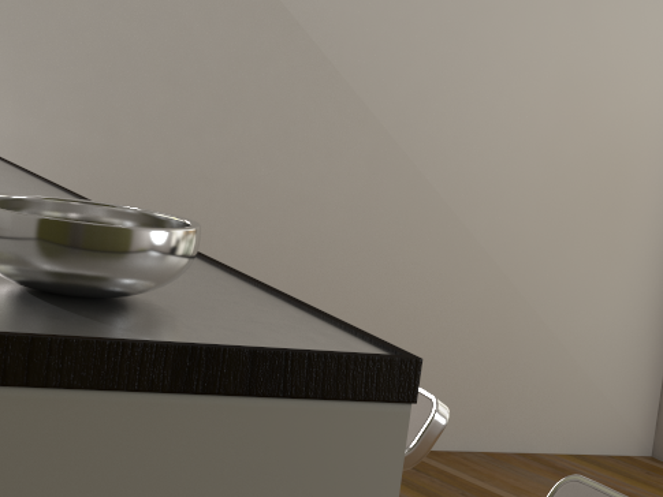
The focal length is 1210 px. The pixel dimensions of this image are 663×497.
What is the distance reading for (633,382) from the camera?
601cm

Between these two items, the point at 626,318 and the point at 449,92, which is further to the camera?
the point at 626,318

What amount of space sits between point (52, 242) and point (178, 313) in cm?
19

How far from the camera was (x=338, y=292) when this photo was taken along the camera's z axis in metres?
5.27

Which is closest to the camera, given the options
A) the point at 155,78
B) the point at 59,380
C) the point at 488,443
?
the point at 59,380

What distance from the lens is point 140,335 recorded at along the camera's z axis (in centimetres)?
134

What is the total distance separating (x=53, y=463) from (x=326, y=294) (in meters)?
3.99

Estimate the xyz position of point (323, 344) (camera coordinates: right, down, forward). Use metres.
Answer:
(-0.01, 0.11, 1.45)

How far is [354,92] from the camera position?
516cm

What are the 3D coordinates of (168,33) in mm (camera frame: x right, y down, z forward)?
(-650, -861, 4775)

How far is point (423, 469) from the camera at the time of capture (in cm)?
526

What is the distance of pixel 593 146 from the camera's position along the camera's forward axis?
5.72 metres

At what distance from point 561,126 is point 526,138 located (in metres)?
0.19

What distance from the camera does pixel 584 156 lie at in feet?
18.7

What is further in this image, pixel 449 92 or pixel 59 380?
pixel 449 92

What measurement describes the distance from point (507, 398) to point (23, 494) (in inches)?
182

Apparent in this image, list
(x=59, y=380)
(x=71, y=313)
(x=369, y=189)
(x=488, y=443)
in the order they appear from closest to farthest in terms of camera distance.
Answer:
(x=59, y=380)
(x=71, y=313)
(x=369, y=189)
(x=488, y=443)

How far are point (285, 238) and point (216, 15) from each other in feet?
3.21

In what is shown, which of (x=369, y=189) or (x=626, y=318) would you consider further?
(x=626, y=318)

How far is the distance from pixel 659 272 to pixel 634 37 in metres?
1.14

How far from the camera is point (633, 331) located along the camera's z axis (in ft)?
19.6

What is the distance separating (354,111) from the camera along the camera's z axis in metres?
5.17

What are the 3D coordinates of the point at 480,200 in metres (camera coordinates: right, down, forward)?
(0.67, -0.22, 5.50)
